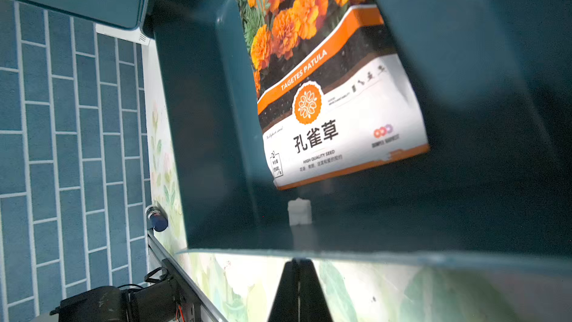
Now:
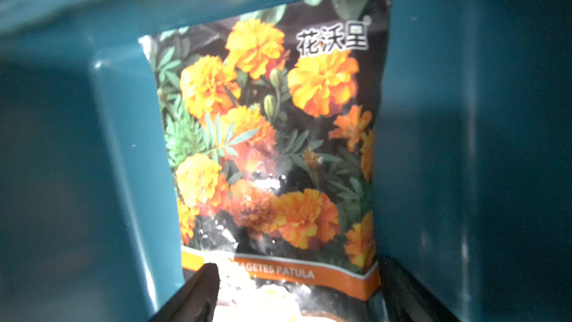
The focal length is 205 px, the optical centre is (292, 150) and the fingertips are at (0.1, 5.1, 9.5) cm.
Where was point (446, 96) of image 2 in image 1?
out of view
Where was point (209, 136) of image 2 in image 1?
[259, 10]
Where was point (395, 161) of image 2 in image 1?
out of view
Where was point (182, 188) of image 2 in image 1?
[253, 61]
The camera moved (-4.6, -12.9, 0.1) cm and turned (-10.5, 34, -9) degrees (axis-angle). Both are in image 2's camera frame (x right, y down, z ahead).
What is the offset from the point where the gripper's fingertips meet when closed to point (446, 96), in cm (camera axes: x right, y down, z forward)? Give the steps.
Same point in image 1: out of view, so can't triangulate
Estimated depth ≈ 8.2 cm
Right of the camera = (x - centre x) × depth / focal length = (446 - 292) × 8.2 / 205 = 6.2 cm
Down from the camera = (y - centre y) × depth / focal length = (96 - 150) × 8.2 / 205 = -2.2 cm
From the fingertips = (right, down, depth) - fingertips = (6.2, -2.2, 8.2) - (0.1, 5.1, 9.5) = (6.1, -7.3, -1.3) cm
If I closed now, would that point be between the fingertips? no
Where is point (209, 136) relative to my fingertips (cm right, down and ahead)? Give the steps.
Same point in image 1: (259, 10)
Lens distortion: small
Without the rotation = (259, 10) rotated by (10.5, -34, 9) degrees = (119, -138)
Disparity in y = -138 - 136 = -274 px
Pixels from centre = -138 - 150 = -288 px
Depth = (focal length × move down - pixels from centre × move ahead) / disparity = (205 × (-12.9) - (-288) × 0.1) / (-274) = (-2644.5 - (-28.8)) / (-274) = -2615.7 / (-274) = 9.5 cm
Right of the camera = (x - centre x) × depth / focal length = (209 - 292) × 9.5 / 205 = -3.8 cm
Down from the camera = (y - centre y) × depth / focal length = (136 - 150) × 9.5 / 205 = -0.6 cm
From the fingertips = (right, down, depth) - fingertips = (-3.8, -0.6, 9.5) - (0.1, 5.1, 9.5) = (-3.9, -5.7, 0.0) cm
If I closed now, would that point be between the fingertips? no
